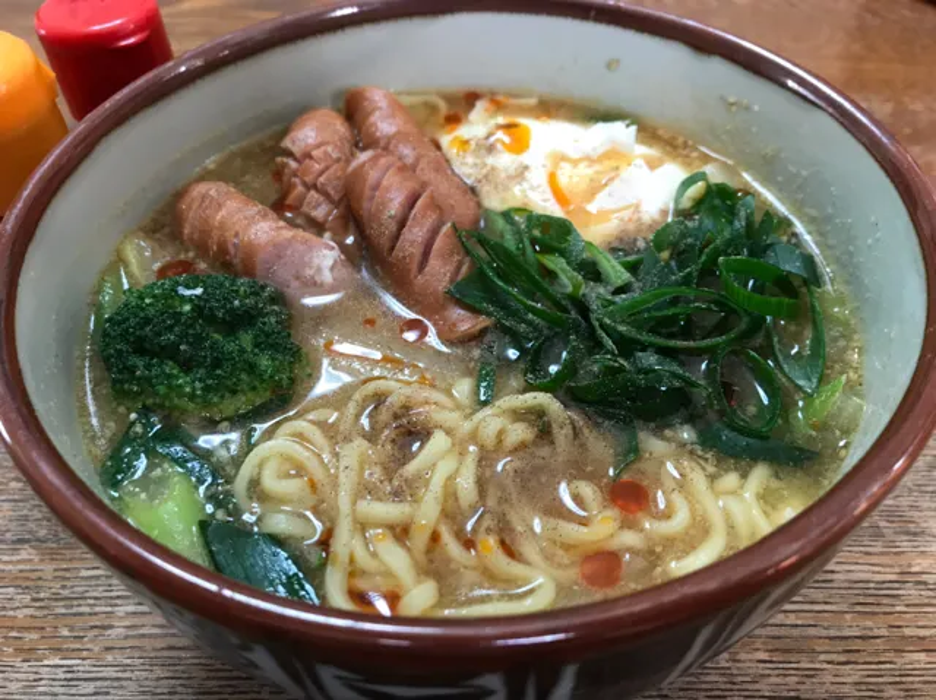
Can I get the width of the octopus-cut sausage seen at [411, 241]?
Options: 19 mm | 35 mm
19 mm
What depth would a depth sensor at the camera report for the octopus-cut sausage seen at [411, 241]?
Options: 276 mm | 161 mm
276 mm
What is the Euclidean distance between the broccoli floret seen at [201, 347] and the octopus-cut sausage seen at [411, 241]?
Options: 189 mm | 54 mm | 29 mm | 101 mm
54 mm
